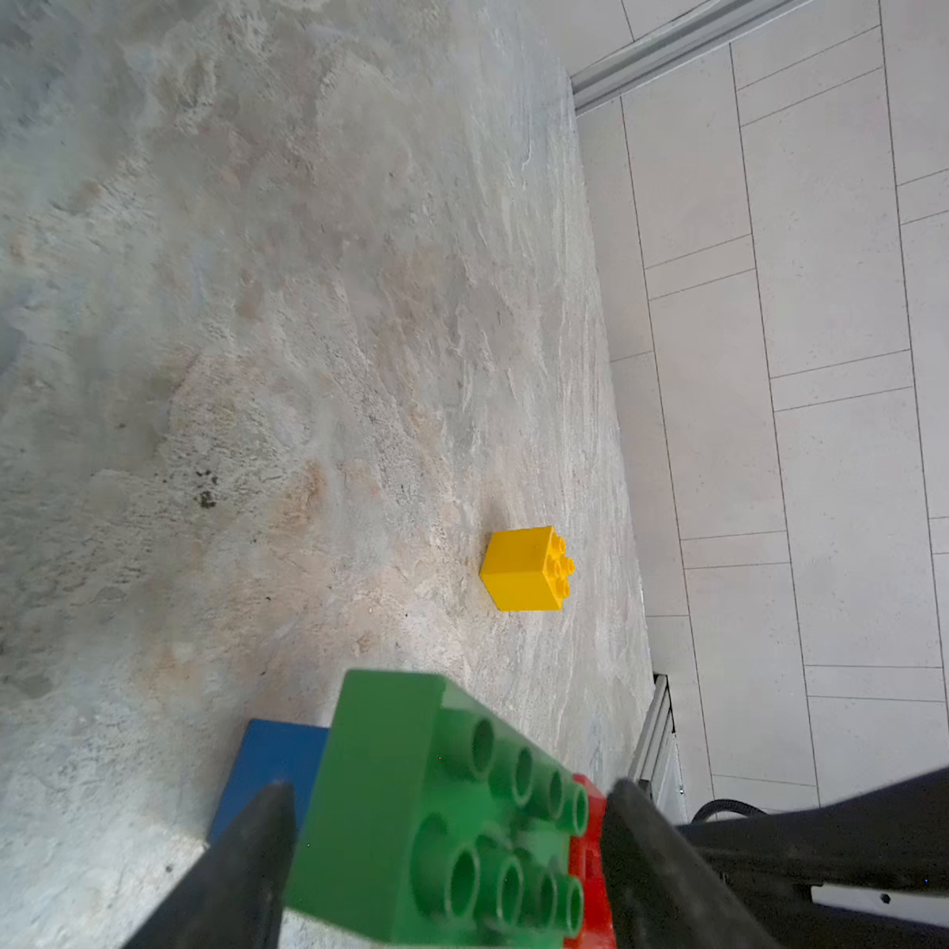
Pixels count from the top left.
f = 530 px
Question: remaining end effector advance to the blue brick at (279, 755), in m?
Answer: around 0.036 m

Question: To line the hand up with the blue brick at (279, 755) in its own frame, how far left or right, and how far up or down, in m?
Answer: 0.045 m to the left / 0.034 m down

